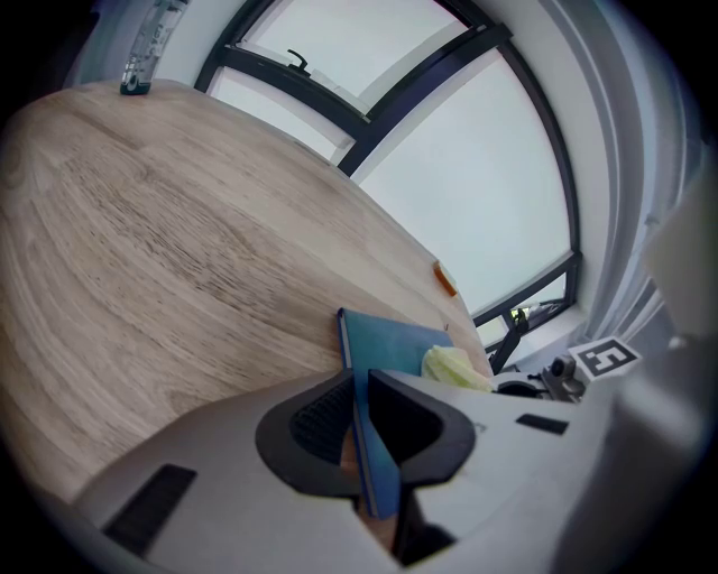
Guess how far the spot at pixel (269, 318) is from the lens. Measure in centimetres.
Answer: Depth: 9.6 cm.
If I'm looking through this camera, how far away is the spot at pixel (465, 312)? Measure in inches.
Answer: The spot at pixel (465, 312) sits about 19.4 in away.
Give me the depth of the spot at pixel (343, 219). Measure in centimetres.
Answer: The depth is 25.1 cm.
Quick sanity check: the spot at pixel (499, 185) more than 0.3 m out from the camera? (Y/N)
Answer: Y
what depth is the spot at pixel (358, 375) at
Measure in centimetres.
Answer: It's about 11.6 cm away.
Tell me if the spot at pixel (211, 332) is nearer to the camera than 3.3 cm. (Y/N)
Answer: N
